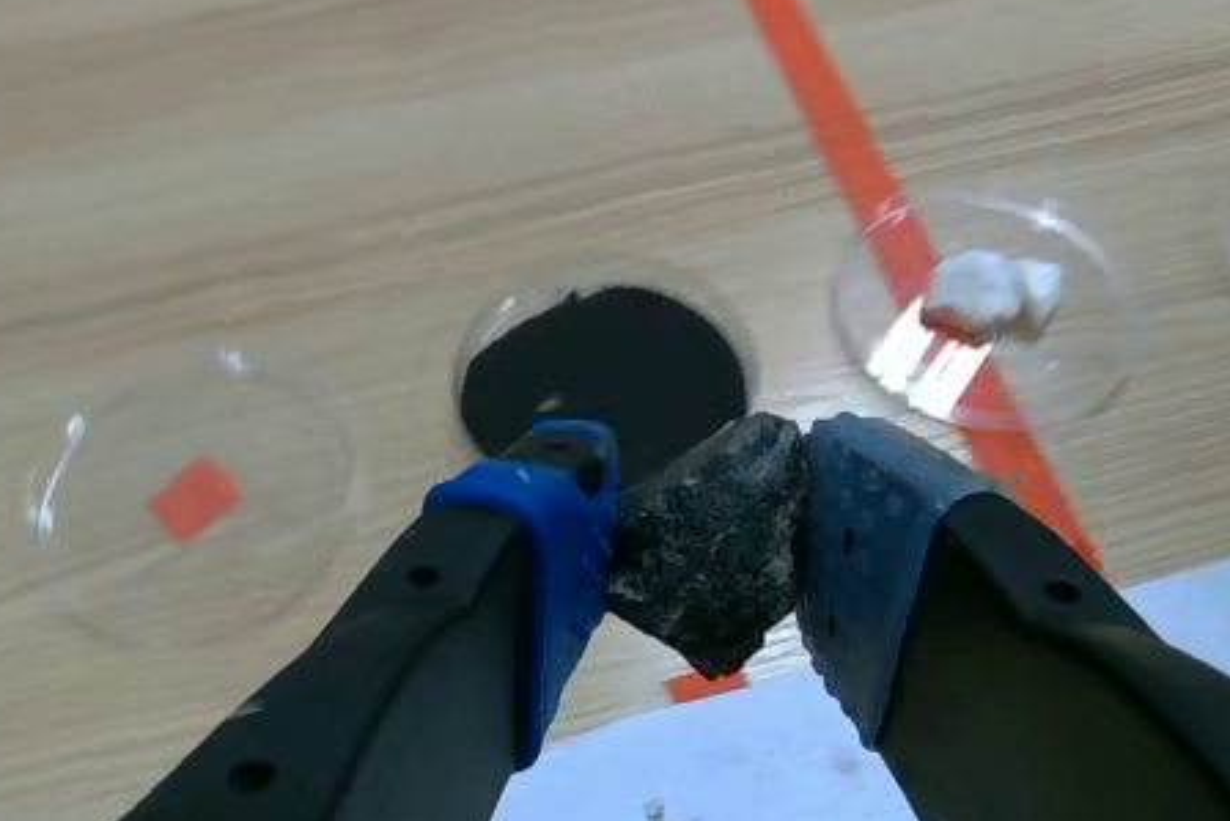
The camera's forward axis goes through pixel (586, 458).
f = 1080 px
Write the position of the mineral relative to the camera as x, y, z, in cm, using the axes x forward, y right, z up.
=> (14.0, 1.6, -0.7)
